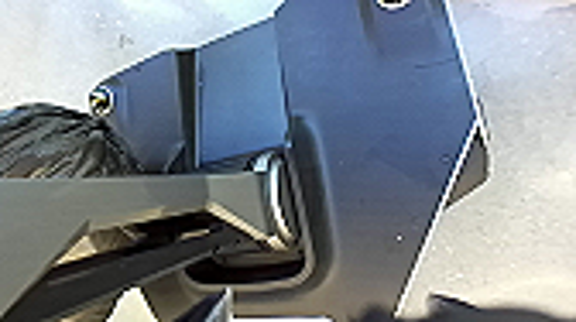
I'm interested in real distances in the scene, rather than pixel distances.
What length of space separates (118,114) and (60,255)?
44.6 cm

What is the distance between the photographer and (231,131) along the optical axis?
503 millimetres

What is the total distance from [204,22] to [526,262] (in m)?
0.915

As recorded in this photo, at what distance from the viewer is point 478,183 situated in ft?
1.239

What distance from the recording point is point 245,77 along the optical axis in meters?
0.502

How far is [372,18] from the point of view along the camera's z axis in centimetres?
39.8

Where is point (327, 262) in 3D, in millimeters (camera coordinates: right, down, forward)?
(52, 129, 394)

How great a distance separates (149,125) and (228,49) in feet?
0.627

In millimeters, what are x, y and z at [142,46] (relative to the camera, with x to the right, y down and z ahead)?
(-416, -331, 889)

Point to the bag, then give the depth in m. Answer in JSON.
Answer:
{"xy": [53, 149], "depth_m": 0.344}

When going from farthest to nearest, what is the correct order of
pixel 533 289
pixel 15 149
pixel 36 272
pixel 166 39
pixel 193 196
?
pixel 166 39
pixel 533 289
pixel 15 149
pixel 193 196
pixel 36 272

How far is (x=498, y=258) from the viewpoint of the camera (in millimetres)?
620

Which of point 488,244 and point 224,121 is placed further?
point 488,244

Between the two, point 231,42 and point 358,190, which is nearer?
point 358,190

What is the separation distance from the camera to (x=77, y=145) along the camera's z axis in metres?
0.358

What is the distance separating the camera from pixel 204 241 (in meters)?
0.284

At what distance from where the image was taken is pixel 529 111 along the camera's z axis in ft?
1.941

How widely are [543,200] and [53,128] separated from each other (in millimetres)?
807
